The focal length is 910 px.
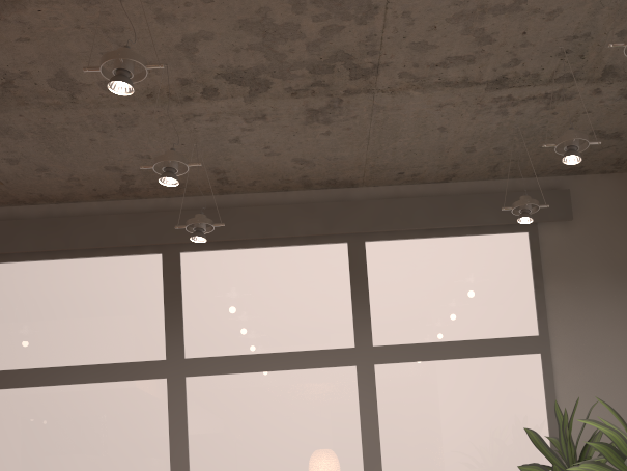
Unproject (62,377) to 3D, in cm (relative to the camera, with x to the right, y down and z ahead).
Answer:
(-134, 76, 491)

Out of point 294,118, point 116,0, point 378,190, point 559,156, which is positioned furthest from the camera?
point 378,190

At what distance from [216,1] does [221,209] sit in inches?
79.6

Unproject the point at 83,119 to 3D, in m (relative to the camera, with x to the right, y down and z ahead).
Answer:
(-0.99, -0.49, 4.10)

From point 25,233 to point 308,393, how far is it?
1761mm

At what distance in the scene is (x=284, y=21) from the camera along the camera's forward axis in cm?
335

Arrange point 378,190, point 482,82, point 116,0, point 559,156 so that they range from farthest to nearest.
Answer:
point 378,190, point 559,156, point 482,82, point 116,0

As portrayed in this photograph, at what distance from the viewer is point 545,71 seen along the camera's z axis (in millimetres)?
3853

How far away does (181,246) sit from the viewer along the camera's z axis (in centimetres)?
510

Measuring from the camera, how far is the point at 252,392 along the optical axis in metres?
4.89

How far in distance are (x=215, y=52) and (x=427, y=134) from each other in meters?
1.31

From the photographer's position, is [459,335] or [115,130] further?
[459,335]

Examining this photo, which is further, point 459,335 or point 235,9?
point 459,335

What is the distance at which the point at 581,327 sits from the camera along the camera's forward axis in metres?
4.97

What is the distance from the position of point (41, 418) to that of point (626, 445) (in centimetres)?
307

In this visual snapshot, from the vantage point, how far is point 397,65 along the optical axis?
12.3ft

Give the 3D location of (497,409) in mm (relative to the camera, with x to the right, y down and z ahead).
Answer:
(998, 937, 4845)

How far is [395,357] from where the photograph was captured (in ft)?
16.1

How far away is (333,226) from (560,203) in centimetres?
128

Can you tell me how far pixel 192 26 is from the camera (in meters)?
3.36

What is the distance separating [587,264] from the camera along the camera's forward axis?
5.06m

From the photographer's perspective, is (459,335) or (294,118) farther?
(459,335)

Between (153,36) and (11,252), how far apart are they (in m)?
2.13
